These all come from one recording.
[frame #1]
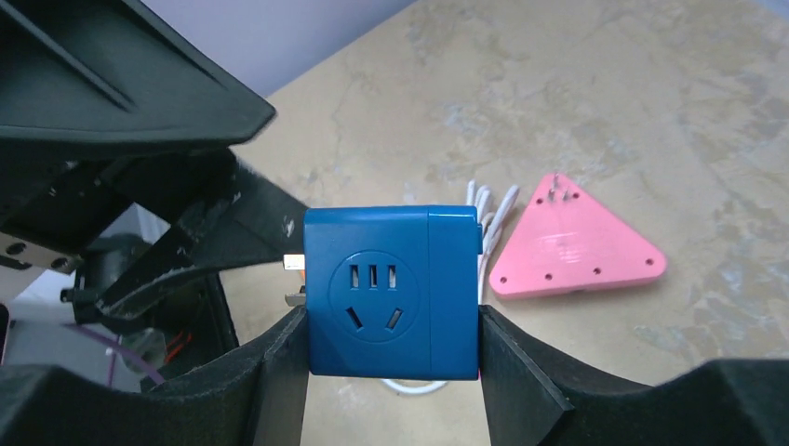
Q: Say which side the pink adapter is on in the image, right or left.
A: right
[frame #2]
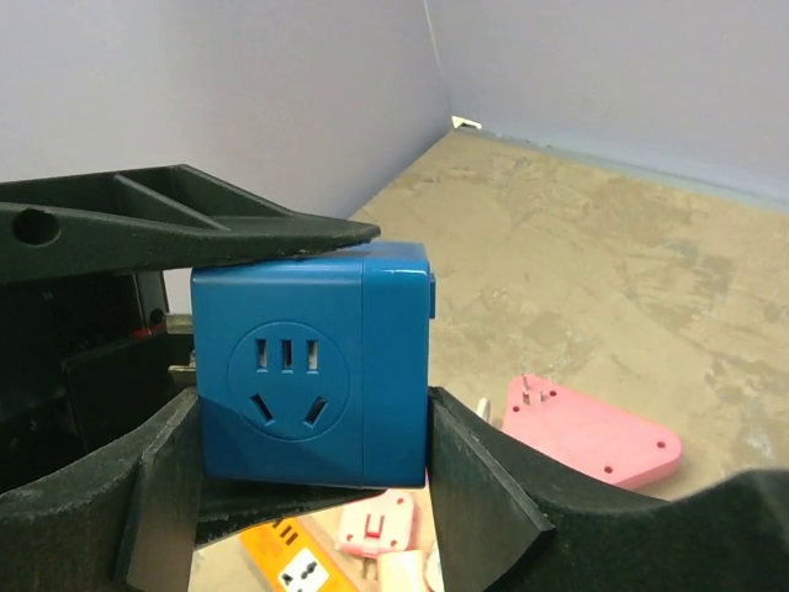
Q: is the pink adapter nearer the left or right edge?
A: right
